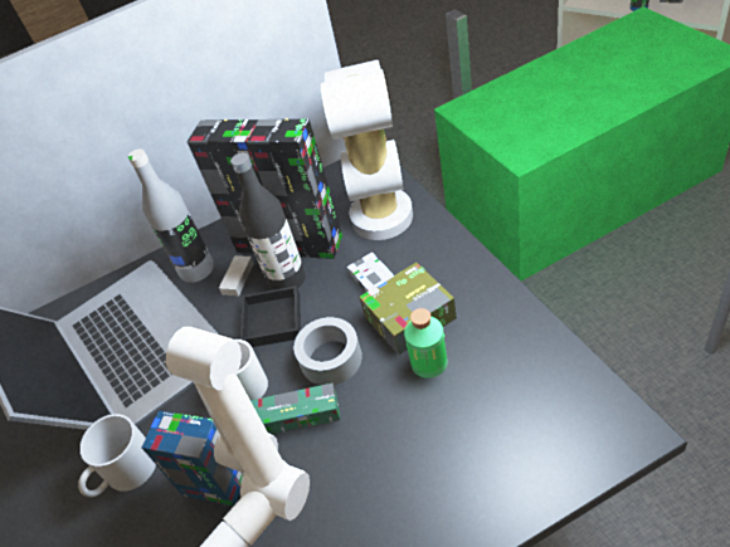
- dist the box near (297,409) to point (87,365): 1.5 ft
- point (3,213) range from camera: 4.5 ft
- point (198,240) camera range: 4.3 ft
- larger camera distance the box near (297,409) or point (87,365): point (87,365)
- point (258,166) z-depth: 3.9 ft
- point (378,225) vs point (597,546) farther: point (597,546)
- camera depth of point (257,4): 4.5 ft
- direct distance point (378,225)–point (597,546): 2.9 ft
